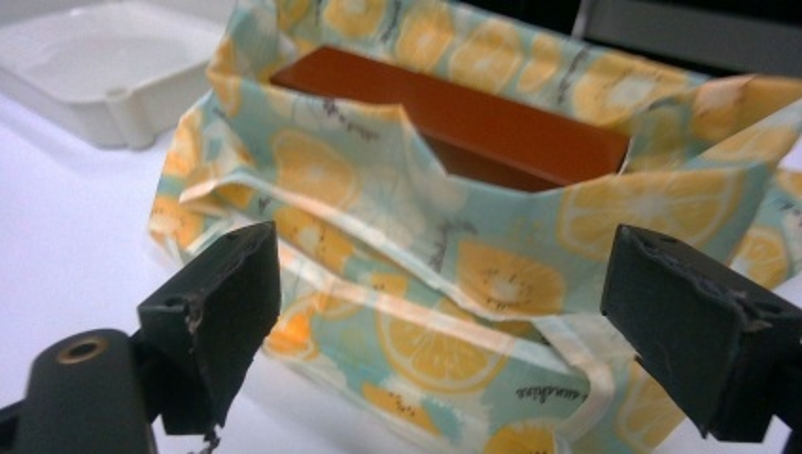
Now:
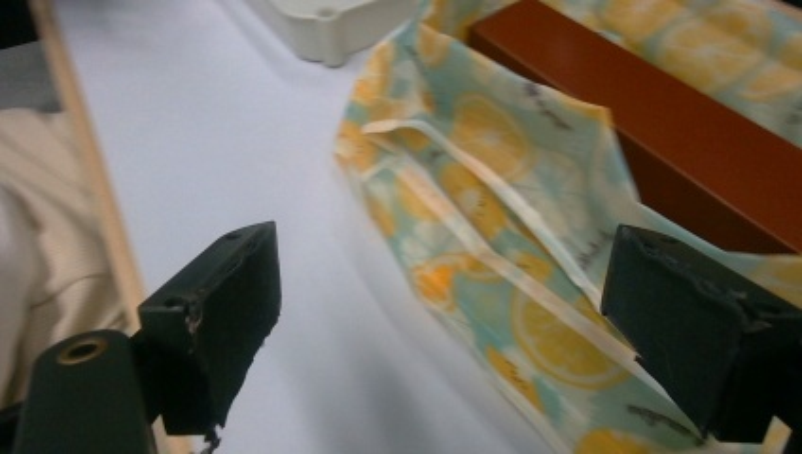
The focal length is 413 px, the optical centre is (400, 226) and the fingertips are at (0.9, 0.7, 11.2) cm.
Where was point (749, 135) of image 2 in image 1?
[533, 116]
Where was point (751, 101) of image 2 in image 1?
[528, 93]
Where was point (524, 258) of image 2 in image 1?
[378, 278]
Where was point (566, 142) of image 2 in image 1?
[381, 152]
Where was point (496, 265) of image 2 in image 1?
[350, 295]
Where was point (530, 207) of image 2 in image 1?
[370, 227]
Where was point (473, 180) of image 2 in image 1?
[308, 218]
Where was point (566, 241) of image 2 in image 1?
[414, 249]
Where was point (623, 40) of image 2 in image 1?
[419, 70]
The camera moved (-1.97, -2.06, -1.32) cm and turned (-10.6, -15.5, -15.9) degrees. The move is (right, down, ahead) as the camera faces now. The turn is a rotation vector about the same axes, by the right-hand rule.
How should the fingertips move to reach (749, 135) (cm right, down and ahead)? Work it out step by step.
In image 1: (533, 116)
Lens distortion: small
Without the rotation = (533, 116) rotated by (10.6, 15.5, 15.9) degrees = (731, 74)
Disparity in y = 74 - 135 = -61 px
Pixels from centre = 74 - 226 = -152 px
Depth = (focal length * move down - pixels from centre * move ahead) / disparity = (413 * (-2.06) - (-152) * (-1.32)) / (-61) = (-850.78 - 200.64) / (-61) = -1051.42 / (-61) = 17.2 cm
Right of the camera ≈ 14.7 cm
Down from the camera ≈ -3.9 cm
From the fingertips = (right, down, depth) - fingertips = (14.7, -3.9, 17.2) - (0.9, 0.7, 11.2) = (13.8, -4.6, 6.0) cm
Is that point where the fingertips would close? no
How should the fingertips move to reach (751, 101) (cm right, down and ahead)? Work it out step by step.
In image 1: (528, 93)
Lens distortion: small
Without the rotation = (528, 93) rotated by (10.6, 15.5, 15.9) degrees = (736, 43)
Disparity in y = 43 - 101 = -58 px
Pixels from centre = 43 - 226 = -183 px
Depth = (focal length * move down - pixels from centre * move ahead) / disparity = (413 * (-2.06) - (-183) * (-1.32)) / (-58) = (-850.78 - 241.56) / (-58) = -1092.34 / (-58) = 18.8 cm
Right of the camera ≈ 16.2 cm
Down from the camera ≈ -5.8 cm
From the fingertips = (right, down, depth) - fingertips = (16.2, -5.8, 18.8) - (0.9, 0.7, 11.2) = (15.3, -6.5, 7.6) cm
Is that point where the fingertips would close? no
